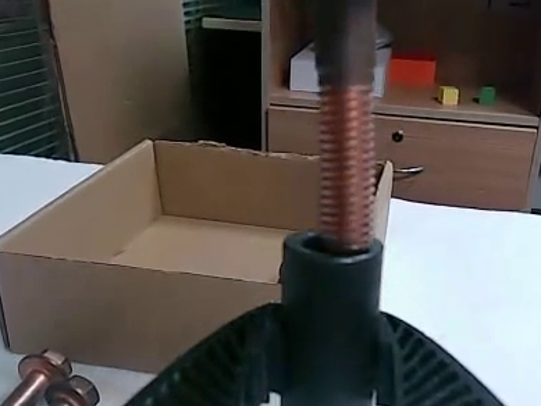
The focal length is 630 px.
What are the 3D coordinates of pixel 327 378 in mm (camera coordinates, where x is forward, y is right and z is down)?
(121, 11, 34)

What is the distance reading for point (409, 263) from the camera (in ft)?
1.228

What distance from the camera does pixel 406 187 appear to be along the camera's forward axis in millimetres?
1197

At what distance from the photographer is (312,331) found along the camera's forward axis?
0.119 metres

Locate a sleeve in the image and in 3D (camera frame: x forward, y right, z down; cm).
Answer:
[330,330], at (11.8, 1.1, 2.4)

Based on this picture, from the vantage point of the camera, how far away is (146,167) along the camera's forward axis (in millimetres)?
404

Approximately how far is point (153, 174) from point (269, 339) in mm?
303

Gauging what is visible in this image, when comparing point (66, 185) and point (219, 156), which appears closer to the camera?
point (219, 156)

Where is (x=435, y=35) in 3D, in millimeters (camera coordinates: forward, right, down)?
(1365, 363, -370)

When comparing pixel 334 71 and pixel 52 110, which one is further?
pixel 52 110

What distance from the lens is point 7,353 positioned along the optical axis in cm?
29.8

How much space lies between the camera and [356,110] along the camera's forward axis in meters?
0.116

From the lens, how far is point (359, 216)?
11.7cm

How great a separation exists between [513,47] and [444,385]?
135.3cm

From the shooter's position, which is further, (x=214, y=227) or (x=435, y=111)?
(x=435, y=111)

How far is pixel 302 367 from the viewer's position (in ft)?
0.401

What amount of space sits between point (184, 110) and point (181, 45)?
0.164 metres

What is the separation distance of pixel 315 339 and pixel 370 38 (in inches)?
2.27
